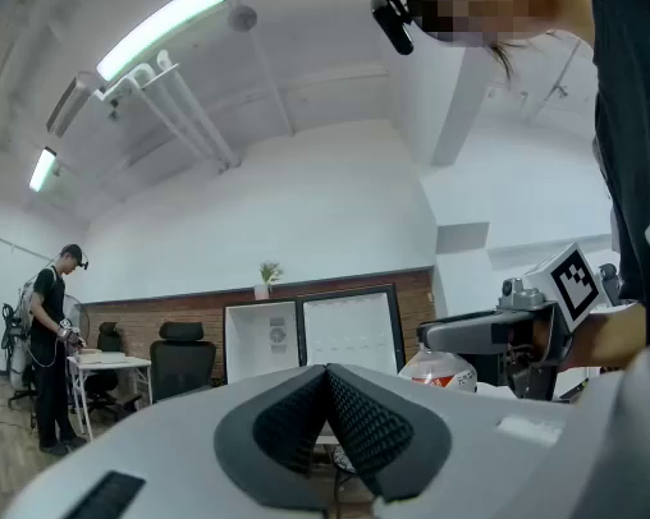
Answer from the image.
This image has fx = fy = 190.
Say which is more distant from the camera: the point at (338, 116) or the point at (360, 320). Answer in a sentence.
The point at (338, 116) lies farther out.
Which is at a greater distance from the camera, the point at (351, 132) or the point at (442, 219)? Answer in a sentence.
That's the point at (351, 132).
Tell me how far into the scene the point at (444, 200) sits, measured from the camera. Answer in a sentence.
That's 119.5 centimetres.
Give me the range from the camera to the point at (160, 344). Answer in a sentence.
I'd estimate 118.6 centimetres.
